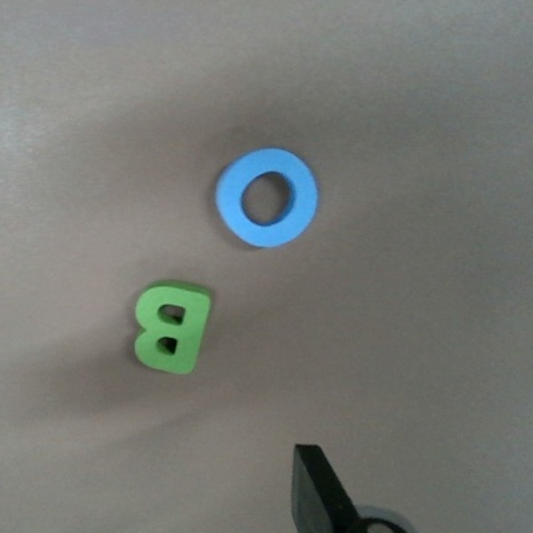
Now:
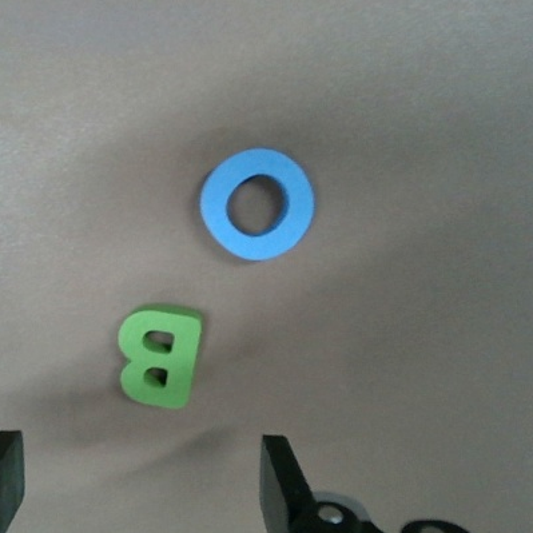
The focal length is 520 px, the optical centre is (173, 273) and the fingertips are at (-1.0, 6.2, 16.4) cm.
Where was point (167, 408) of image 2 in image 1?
[174, 373]
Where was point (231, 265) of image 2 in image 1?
[240, 249]
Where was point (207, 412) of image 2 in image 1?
[211, 377]
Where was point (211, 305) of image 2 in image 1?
[220, 283]
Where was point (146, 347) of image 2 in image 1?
[159, 319]
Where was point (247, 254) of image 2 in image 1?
[256, 241]
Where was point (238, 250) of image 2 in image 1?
[248, 237]
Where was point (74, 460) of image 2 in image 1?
[84, 421]
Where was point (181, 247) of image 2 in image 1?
[195, 231]
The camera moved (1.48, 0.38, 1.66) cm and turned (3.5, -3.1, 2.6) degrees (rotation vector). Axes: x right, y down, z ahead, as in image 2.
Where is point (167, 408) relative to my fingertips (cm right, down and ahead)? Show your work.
Match in image 1: (174, 373)
Lens distortion: small
Corrected for the turn = (174, 373) rotated by (-3.5, 3.1, -2.6) degrees = (208, 406)
Shift in x = 208 - 167 = 41 px
Pixels from centre = 208 - 173 = 35 px
Depth = (focal length * move right - pixels from centre * move ahead) / shift = (520 * 1.48 - 35 * 1.66) / 41 = (769.6 - 58.1) / 41 = 711.5 / 41 = 17.4 cm
Right of the camera = (x - centre x) * depth / focal length = (167 - 173) * 17.4 / 520 = -0.2 cm
Down from the camera = (y - centre y) * depth / focal length = (408 - 273) * 17.4 / 520 = 4.5 cm
From the fingertips = (right, down, depth) - fingertips = (-0.2, 4.5, 17.4) - (-1.0, 6.2, 16.4) = (0.8, -1.7, 1.0) cm
If I closed now, would that point be between the fingertips? maybe
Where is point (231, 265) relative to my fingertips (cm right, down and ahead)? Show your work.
Match in image 1: (240, 249)
Lens distortion: small
Corrected for the turn = (240, 249) rotated by (-3.5, 3.1, -2.6) degrees = (268, 277)
Shift in x = 268 - 231 = 37 px
Pixels from centre = 268 - 173 = 95 px
Depth = (focal length * move right - pixels from centre * move ahead) / shift = (520 * 1.48 - 95 * 1.66) / 37 = (769.6 - 157.7) / 37 = 611.9 / 37 = 16.5 cm
Right of the camera = (x - centre x) * depth / focal length = (231 - 173) * 16.5 / 520 = 1.8 cm
Down from the camera = (y - centre y) * depth / focal length = (265 - 273) * 16.5 / 520 = -0.3 cm
From the fingertips = (right, down, depth) - fingertips = (1.8, -0.3, 16.5) - (-1.0, 6.2, 16.4) = (2.8, -6.5, 0.1) cm
If I closed now, would that point be between the fingertips? no
